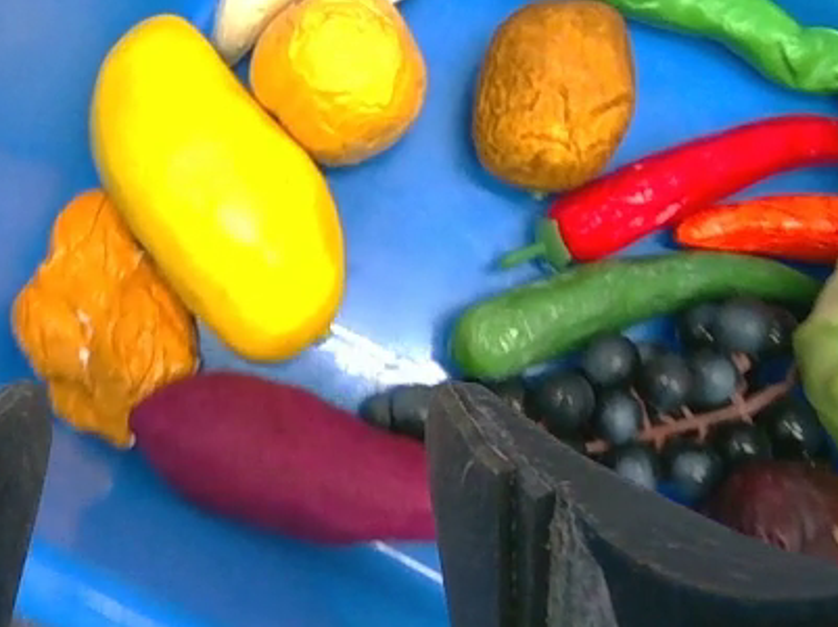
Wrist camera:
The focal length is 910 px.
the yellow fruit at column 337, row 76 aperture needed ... 5.5 cm.
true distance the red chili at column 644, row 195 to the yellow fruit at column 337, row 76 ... 11.2 cm.
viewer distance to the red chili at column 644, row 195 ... 30.5 cm.
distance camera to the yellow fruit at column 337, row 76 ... 28.5 cm.
